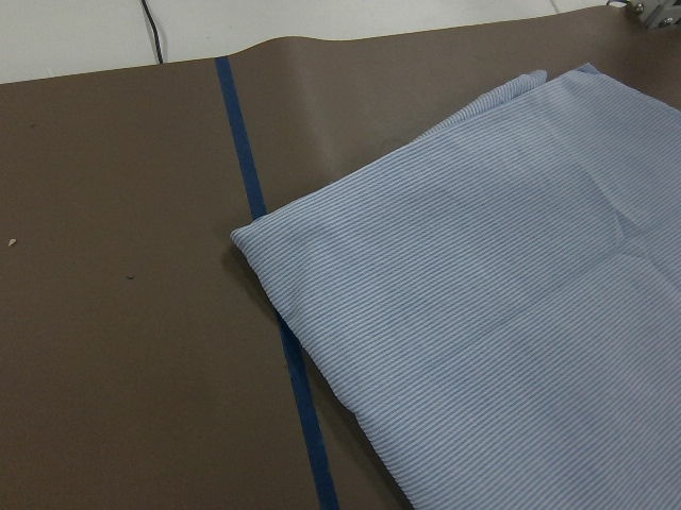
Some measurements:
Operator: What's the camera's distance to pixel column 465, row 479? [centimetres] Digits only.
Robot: 28.2
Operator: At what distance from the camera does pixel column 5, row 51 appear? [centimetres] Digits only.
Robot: 47.8
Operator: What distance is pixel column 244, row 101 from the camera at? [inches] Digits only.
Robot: 14.2
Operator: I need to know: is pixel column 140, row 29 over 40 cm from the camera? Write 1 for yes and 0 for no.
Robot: 1
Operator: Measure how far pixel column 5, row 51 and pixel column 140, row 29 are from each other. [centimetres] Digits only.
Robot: 12.9
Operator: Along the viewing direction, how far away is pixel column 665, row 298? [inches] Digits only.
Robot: 13.5
